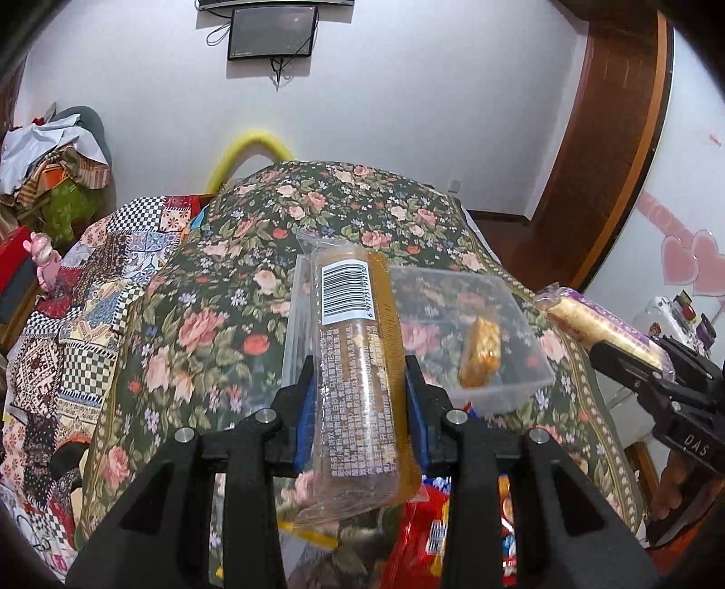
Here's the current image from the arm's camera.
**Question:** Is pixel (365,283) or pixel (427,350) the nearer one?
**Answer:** pixel (365,283)

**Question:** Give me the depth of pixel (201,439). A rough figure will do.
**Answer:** 6 cm

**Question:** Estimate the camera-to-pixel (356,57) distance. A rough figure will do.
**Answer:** 102 cm

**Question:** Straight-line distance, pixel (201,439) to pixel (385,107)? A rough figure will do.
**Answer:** 159 cm

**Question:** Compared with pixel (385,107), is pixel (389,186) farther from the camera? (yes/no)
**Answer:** no

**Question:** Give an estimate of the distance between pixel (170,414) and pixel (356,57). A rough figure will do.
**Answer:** 153 cm

